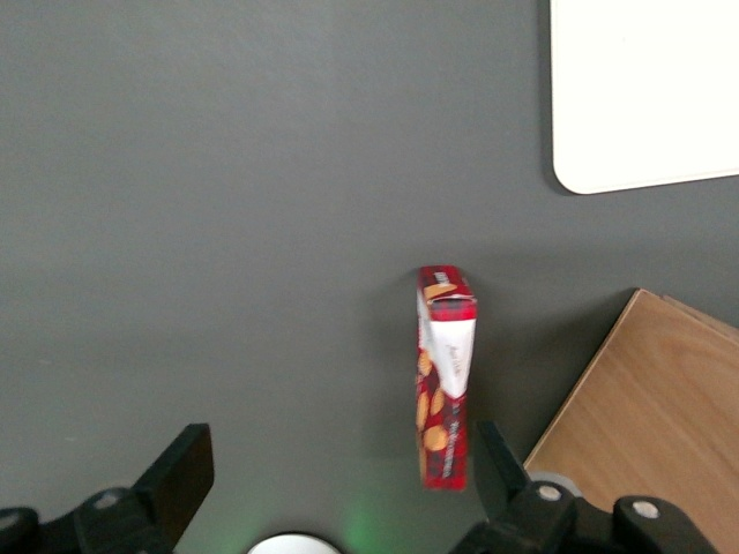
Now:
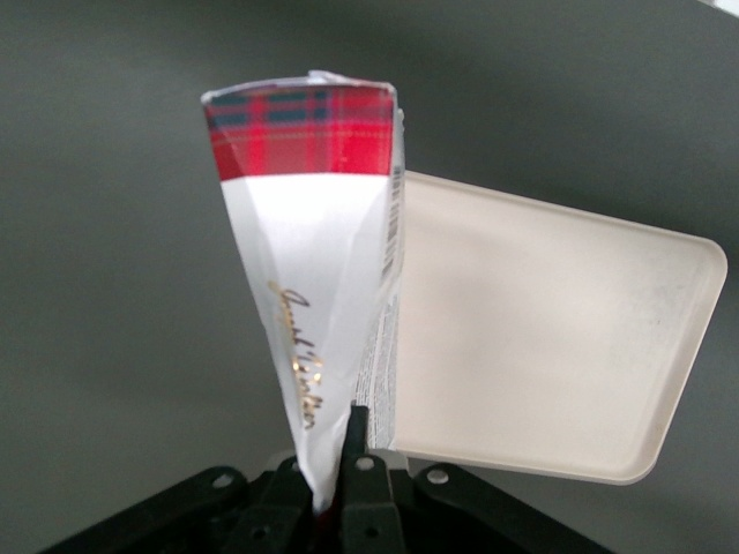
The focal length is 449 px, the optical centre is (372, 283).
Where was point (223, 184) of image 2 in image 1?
moved
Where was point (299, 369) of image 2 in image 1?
moved
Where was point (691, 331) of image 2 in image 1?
out of view
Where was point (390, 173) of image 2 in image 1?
moved
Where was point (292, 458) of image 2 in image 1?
on the gripper
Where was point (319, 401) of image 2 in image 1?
moved
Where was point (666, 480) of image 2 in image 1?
out of view
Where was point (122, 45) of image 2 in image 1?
out of view
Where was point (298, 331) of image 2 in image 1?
moved
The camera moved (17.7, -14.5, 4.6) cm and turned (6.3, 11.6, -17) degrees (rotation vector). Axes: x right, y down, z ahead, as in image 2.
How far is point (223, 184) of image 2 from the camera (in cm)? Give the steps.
Match in image 1: it moved, so can't triangulate
Estimated depth ~ 9.7 cm
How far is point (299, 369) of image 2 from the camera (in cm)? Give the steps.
Match in image 1: it moved, so can't triangulate
Estimated depth ~ 10.3 cm
